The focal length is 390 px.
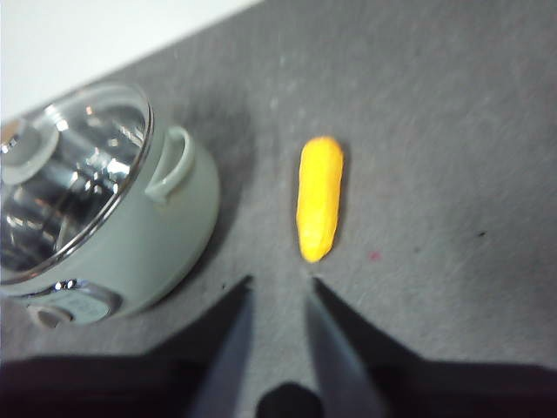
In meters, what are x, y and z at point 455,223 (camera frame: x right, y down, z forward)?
(0.145, 0.013, 0.337)

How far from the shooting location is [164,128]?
0.378 metres

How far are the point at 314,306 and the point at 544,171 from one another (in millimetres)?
299

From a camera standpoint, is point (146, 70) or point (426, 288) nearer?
point (426, 288)

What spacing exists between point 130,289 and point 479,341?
30.2 centimetres

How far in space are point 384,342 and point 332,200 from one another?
28.9 centimetres

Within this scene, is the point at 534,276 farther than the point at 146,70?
No

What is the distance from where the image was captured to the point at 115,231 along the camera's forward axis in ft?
1.099

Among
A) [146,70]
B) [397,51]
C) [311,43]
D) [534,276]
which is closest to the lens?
[534,276]

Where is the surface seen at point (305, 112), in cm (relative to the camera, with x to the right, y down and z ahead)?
(2.4, -11.7, 48.3)

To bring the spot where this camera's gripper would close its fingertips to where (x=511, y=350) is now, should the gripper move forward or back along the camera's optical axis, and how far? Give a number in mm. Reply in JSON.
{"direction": "forward", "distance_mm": 142}

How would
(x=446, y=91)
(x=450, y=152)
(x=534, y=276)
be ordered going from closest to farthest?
(x=534, y=276)
(x=450, y=152)
(x=446, y=91)

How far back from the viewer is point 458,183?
0.353m

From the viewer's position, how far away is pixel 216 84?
1.958 feet

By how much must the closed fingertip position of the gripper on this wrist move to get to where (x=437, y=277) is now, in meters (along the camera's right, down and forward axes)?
(0.124, 0.031, 0.188)

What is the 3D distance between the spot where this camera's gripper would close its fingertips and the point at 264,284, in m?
0.263

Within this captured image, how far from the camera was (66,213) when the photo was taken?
18.93 inches

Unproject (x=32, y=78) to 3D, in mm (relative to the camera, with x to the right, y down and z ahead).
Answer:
(-507, -259, 789)

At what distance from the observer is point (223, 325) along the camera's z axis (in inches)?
3.62

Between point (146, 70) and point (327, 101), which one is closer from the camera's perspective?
point (327, 101)

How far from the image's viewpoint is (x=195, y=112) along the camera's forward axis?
1.911 feet

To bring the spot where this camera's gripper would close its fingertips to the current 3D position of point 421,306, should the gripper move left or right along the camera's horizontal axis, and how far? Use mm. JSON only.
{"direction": "right", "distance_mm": 109}

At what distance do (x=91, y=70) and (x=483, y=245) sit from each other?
77.4cm

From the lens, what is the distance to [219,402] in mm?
85

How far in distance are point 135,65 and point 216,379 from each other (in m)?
0.779

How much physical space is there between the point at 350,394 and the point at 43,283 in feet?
1.101

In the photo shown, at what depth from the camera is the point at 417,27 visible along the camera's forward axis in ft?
1.544
